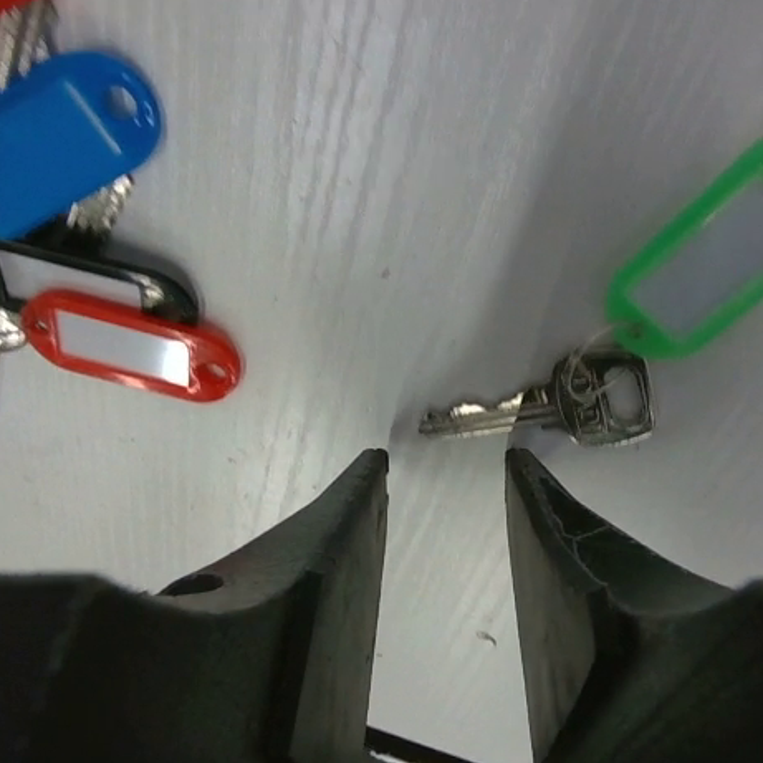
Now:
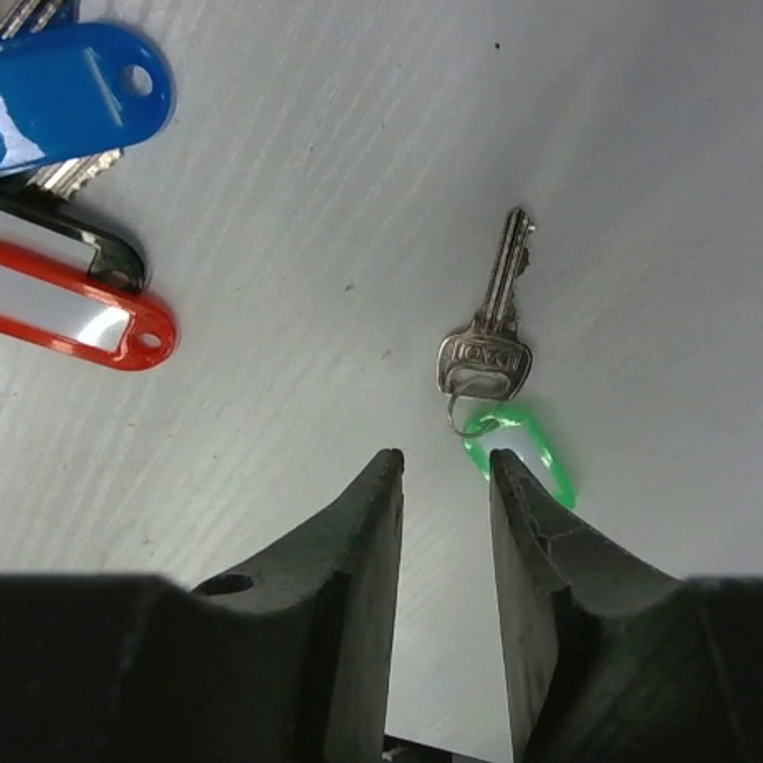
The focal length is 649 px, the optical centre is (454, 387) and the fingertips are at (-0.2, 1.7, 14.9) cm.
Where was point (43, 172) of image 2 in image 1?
[75, 217]
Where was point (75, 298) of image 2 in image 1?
[136, 336]
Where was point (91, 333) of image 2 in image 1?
[163, 369]
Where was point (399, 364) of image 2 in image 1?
[464, 353]
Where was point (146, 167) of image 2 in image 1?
[160, 192]
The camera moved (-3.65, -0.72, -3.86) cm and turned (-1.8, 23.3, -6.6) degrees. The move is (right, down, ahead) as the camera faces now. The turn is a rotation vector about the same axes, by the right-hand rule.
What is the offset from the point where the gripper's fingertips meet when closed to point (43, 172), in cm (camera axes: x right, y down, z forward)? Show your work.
Match in image 1: (75, 217)
Lens distortion: small
Corrected for the turn = (75, 217) rotated by (1.8, -23.3, 6.6) degrees = (-394, 31)
Parallax in x = -394 − 43 = -437 px
Pixels from centre = -394 − 454 = -848 px
Depth = (focal length × move right − pixels from centre × move ahead) / parallax = (649 × (-3.65) − (-848) × (-3.86)) / (-437) = (-2368.85 − 3273.28) / (-437) = -5642.13 / (-437) = 12.9 cm
Right of the camera = (x − centre x) × depth / focal length = (43 − 454) × 12.9 / 649 = -8.2 cm
Down from the camera = (y − centre y) × depth / focal length = (172 − 387) × 12.9 / 649 = -4.3 cm
From the fingertips = (right, down, depth) − fingertips = (-8.2, -4.3, 12.9) − (-0.2, 1.7, 14.9) = (-8.0, -6.0, -2.0) cm
Between the fingers? no
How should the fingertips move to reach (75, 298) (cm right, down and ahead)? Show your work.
Match in image 1: (136, 336)
Lens distortion: small
Corrected for the turn = (136, 336) rotated by (1.8, -23.3, 6.6) degrees = (-291, 223)
Parallax in x = -291 − 75 = -366 px
Pixels from centre = -291 − 454 = -745 px
Depth = (focal length × move right − pixels from centre × move ahead) / parallax = (649 × (-3.65) − (-745) × (-3.86)) / (-366) = (-2368.85 − 2875.7) / (-366) = -5244.55 / (-366) = 14.3 cm
Right of the camera ≈ -8.5 cm
Down from the camera ≈ -2.0 cm
From the fingertips = (right, down, depth) − fingertips = (-8.5, -2.0, 14.3) − (-0.2, 1.7, 14.9) = (-8.3, -3.7, -0.6) cm
Between the fingers? no
